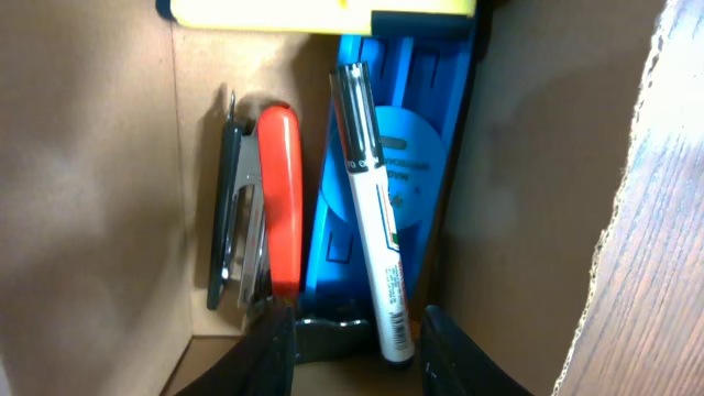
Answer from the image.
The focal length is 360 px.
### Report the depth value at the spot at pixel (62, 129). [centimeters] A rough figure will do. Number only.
9

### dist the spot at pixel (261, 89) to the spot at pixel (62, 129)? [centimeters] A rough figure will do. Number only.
8

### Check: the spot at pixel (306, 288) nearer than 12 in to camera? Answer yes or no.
Yes

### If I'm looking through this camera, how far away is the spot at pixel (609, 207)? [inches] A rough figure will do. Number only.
3

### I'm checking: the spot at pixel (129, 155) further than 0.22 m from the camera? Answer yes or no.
No

